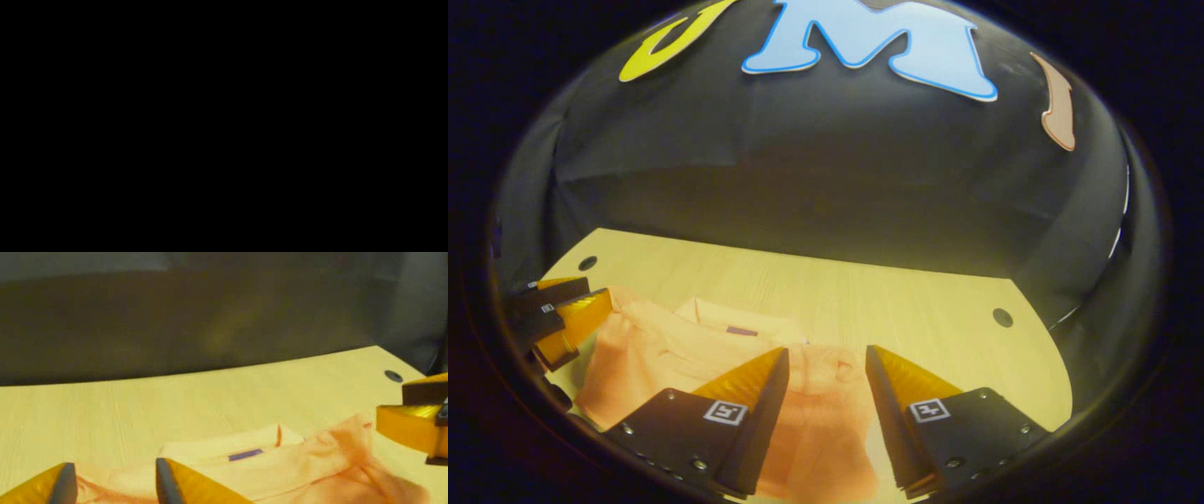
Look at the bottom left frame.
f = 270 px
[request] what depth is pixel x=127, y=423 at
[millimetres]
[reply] It's about 304 mm away.
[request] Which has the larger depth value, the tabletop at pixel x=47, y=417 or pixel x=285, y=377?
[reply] Pixel x=285, y=377 is further away.
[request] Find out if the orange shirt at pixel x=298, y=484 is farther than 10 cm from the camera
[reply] yes
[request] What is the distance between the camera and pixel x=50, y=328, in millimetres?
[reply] Around 296 mm.
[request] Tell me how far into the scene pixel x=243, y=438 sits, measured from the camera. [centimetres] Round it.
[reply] That's 32 cm.
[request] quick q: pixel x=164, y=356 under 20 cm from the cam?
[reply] no
